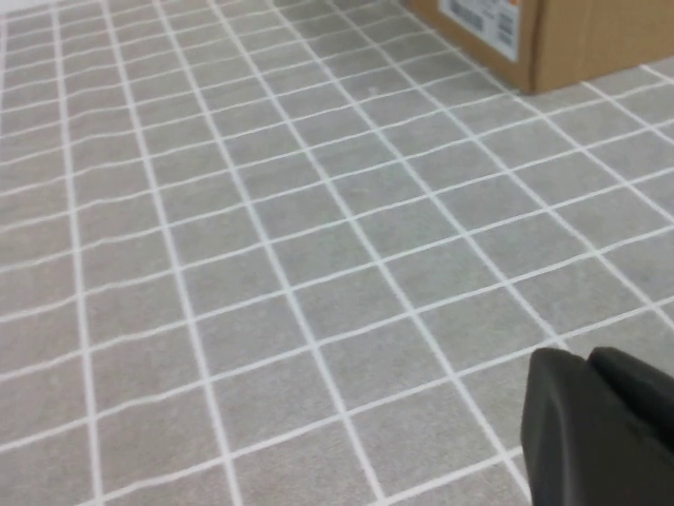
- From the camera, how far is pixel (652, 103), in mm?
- ~401 mm
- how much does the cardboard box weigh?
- Can't tell its weight from a photo.
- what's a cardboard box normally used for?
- It's normally used for packing, storing or shipping things.
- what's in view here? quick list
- cardboard box, grey tiled surface, black gripper part
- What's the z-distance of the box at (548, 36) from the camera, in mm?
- ~397 mm
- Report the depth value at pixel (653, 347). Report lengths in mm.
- ~265 mm
